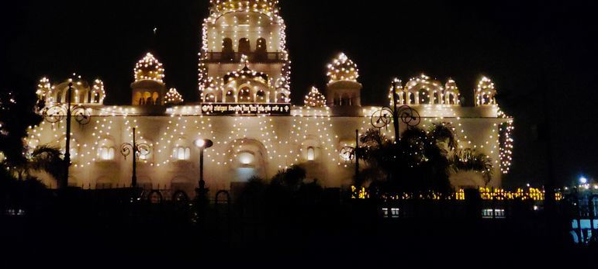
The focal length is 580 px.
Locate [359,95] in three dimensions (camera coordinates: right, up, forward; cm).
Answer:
(379, 247, 3726)

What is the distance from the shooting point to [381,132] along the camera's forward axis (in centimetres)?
3363

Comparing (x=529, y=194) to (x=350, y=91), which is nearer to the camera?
(x=529, y=194)

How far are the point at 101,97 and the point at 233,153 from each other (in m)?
8.71

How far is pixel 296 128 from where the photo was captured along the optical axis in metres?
33.8

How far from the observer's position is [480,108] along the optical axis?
35.0m

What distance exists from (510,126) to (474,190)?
81.1ft

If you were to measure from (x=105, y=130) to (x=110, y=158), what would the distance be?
5.38 ft

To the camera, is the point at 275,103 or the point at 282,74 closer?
the point at 275,103

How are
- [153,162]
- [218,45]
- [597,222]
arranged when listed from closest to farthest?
[597,222]
[153,162]
[218,45]

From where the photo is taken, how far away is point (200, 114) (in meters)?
33.1

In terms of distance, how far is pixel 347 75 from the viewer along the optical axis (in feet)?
121

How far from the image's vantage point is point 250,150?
110 feet

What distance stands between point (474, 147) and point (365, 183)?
32.7 ft

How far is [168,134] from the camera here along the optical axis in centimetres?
3293

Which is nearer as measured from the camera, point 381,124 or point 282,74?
point 381,124

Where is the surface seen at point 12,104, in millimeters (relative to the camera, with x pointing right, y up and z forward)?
(-11992, 1251, 23250)

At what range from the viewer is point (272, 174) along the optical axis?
108 feet

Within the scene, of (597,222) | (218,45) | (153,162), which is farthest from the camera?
(218,45)

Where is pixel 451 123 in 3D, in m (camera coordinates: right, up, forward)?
(8.55, 0.64, 33.88)

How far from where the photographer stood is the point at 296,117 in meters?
33.8

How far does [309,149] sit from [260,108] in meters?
3.69

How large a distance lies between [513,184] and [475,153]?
454 centimetres
